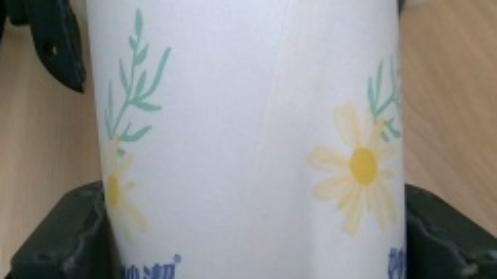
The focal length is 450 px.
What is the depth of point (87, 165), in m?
0.256
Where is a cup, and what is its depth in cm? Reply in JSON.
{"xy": [243, 29], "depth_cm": 6.8}
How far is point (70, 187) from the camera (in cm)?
24.9
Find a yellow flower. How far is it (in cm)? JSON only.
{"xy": [356, 187], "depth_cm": 7.2}
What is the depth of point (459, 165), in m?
0.225
